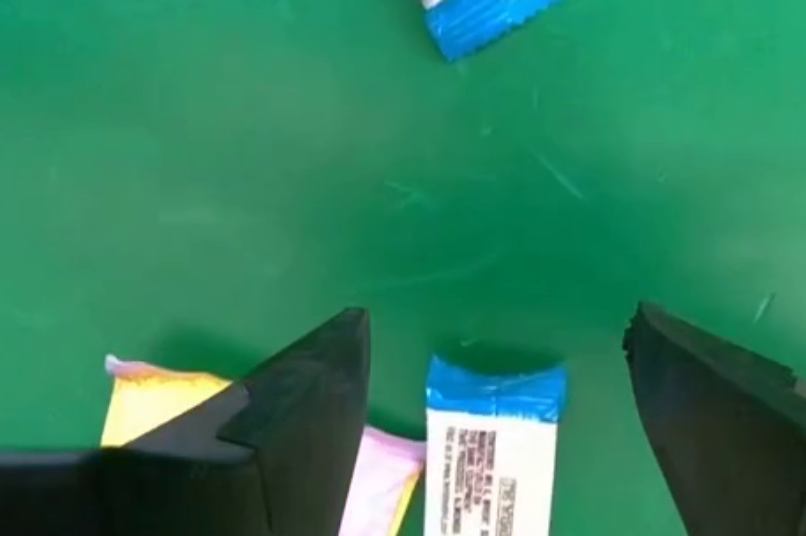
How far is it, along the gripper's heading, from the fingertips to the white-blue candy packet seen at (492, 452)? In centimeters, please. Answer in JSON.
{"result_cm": 0.9}
